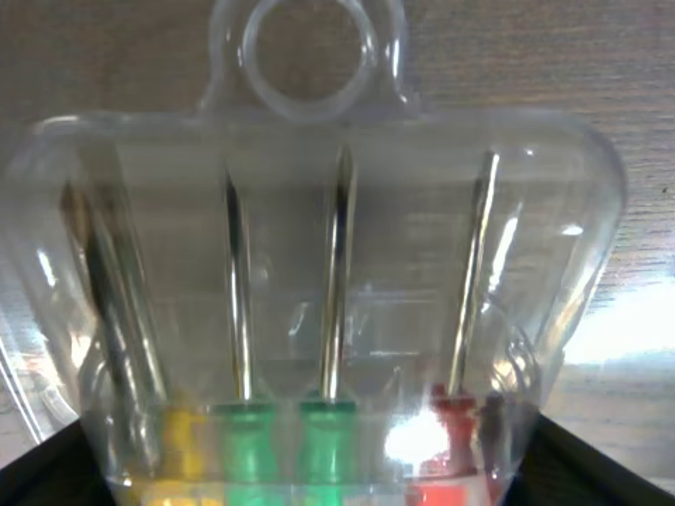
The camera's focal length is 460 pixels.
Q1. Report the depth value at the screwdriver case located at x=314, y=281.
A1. That's 0.125 m.

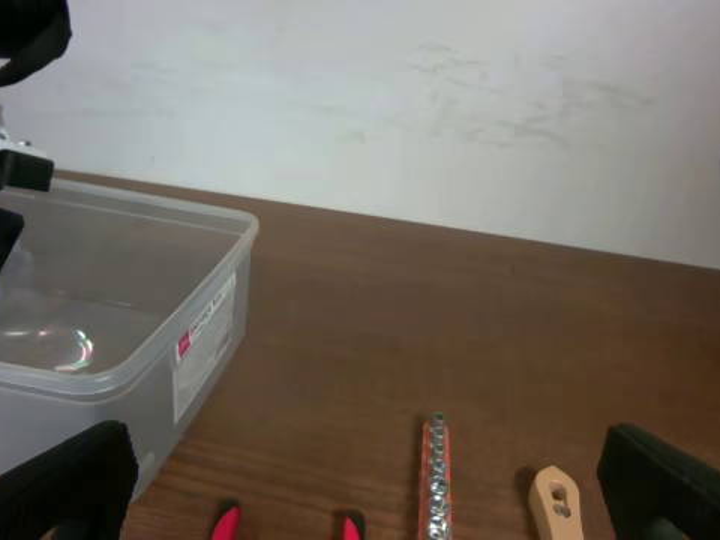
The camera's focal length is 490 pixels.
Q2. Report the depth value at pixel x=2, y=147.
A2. That's 0.315 m.

